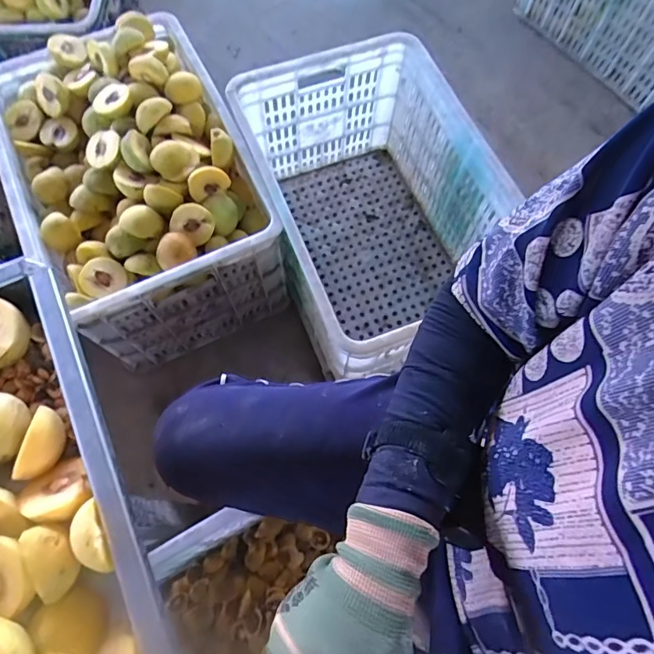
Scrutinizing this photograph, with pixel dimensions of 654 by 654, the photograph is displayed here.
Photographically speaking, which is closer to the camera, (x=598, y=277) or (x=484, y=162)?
(x=598, y=277)

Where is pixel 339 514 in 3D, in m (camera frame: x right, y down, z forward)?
(0.012, 0.179, 0.447)

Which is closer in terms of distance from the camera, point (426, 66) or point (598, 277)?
point (598, 277)

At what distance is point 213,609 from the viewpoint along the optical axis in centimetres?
70.5

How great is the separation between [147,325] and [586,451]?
65.6 centimetres

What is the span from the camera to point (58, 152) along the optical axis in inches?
30.28

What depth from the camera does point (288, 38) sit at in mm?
1189

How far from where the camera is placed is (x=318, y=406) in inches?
17.48

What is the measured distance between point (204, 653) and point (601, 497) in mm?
670

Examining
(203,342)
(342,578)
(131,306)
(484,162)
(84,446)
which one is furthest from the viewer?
(203,342)

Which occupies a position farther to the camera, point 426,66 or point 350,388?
point 426,66

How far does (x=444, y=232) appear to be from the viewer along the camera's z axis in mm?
943

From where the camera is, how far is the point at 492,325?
12.40 inches

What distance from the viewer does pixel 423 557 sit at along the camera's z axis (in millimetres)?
276

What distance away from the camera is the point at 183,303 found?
0.74 meters

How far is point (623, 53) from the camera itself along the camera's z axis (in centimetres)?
107.7

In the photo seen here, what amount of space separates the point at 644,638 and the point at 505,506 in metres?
0.09

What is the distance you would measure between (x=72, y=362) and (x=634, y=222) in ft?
1.42

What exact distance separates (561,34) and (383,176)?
1.996 feet

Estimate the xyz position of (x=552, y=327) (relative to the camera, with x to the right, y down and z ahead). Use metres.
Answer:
(0.135, 0.000, 0.281)

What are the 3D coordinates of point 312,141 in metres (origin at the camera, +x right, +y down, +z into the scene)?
(-0.029, -0.372, 0.939)

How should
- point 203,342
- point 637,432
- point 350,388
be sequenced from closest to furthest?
1. point 637,432
2. point 350,388
3. point 203,342

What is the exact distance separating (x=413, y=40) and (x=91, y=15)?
1.821 ft
